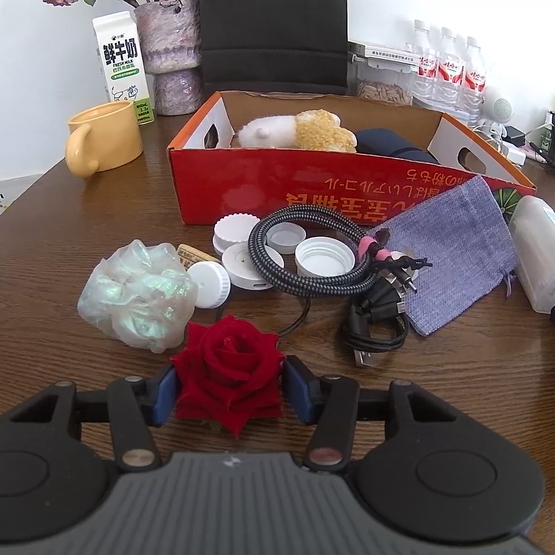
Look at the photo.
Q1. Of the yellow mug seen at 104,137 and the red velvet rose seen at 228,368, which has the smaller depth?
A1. The red velvet rose

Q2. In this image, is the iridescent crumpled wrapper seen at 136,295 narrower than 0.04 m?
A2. No

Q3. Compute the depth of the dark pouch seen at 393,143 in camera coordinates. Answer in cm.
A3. About 29 cm

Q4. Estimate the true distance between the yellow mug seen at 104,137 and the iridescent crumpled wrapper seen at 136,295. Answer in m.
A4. About 0.30 m

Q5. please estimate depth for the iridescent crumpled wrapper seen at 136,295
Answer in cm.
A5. About 15 cm

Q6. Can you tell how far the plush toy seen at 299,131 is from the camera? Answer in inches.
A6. About 12 in

